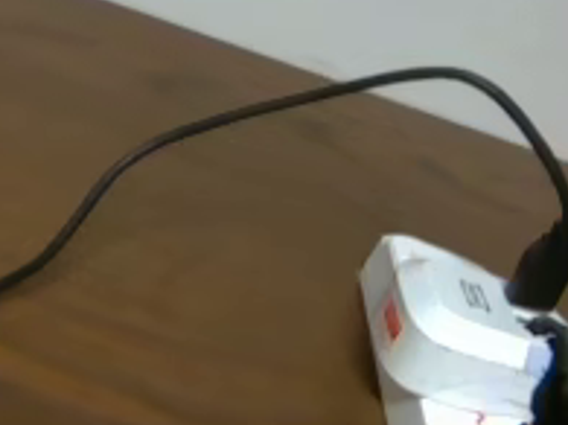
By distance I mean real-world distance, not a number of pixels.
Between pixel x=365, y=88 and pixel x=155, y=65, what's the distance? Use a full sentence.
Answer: Measured point to point, pixel x=365, y=88 and pixel x=155, y=65 are 14.4cm apart.
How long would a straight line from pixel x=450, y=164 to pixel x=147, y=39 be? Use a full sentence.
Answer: The vector from pixel x=450, y=164 to pixel x=147, y=39 has a length of 18.8cm.
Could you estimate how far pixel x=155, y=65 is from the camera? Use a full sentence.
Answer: Relative to the camera, pixel x=155, y=65 sits at a depth of 54.2cm.
